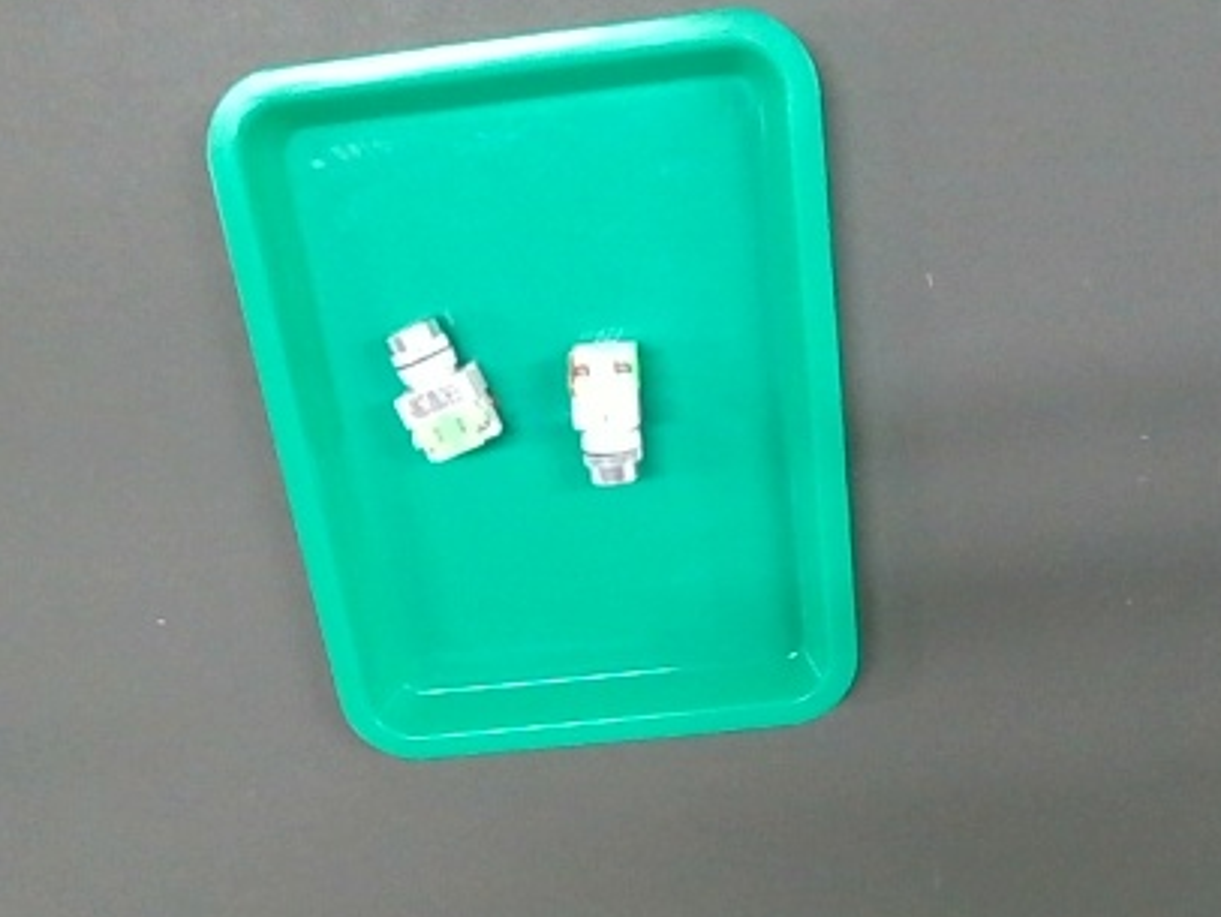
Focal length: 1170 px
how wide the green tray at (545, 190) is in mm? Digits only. 264
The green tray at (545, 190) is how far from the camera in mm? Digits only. 528
